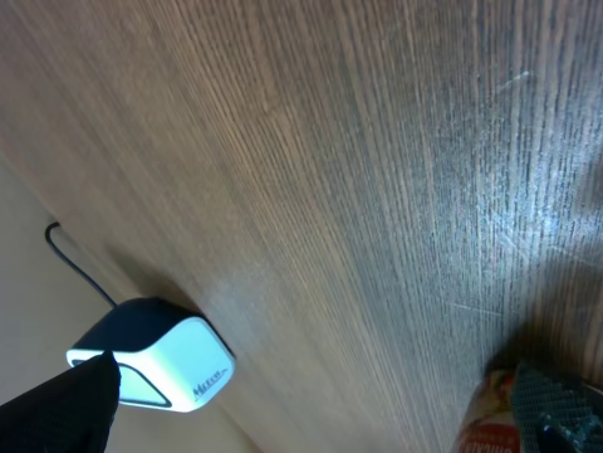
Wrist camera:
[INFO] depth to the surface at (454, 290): 0.144 m
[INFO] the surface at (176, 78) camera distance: 0.156 m
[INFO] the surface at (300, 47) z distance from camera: 0.114 m
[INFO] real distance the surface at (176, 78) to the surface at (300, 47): 0.063 m
